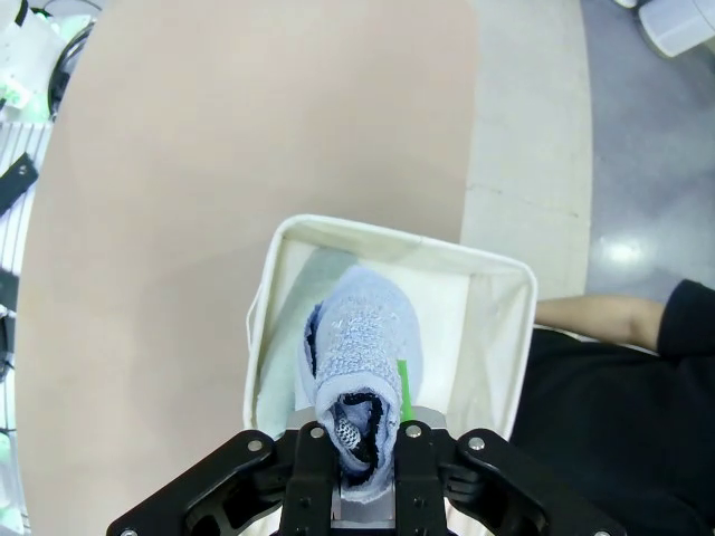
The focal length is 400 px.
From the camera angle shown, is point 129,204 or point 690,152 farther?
point 690,152

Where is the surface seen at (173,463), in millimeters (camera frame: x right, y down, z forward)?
(-243, 244, 456)

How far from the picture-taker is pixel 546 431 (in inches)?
18.46

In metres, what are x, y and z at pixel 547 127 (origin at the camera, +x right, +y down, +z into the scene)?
(0.835, -0.664, 1.585)

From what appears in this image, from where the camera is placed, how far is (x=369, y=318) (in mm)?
151

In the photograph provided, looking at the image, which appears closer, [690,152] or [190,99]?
[190,99]

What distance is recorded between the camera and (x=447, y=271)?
50.2 centimetres

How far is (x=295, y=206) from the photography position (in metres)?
0.496

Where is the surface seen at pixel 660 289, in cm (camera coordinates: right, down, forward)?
(163.0, 6.6, 177.3)

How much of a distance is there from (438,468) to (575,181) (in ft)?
6.095

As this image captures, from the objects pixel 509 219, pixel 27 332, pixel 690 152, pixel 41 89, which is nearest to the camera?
pixel 27 332

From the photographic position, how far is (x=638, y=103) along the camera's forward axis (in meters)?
1.771

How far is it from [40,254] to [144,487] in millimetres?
343

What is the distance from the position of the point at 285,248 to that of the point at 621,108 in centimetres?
213.2

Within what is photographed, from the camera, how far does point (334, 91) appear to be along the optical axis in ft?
1.667

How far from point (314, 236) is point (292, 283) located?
0.277 feet

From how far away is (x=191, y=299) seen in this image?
46.7cm

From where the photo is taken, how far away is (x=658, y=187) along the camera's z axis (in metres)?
1.783

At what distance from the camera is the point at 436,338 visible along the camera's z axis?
1.717 ft

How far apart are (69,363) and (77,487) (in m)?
0.188

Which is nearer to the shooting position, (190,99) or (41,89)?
(190,99)

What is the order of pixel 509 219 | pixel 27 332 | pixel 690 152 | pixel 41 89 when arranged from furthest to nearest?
pixel 690 152 → pixel 509 219 → pixel 41 89 → pixel 27 332

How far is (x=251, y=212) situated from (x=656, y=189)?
2224mm
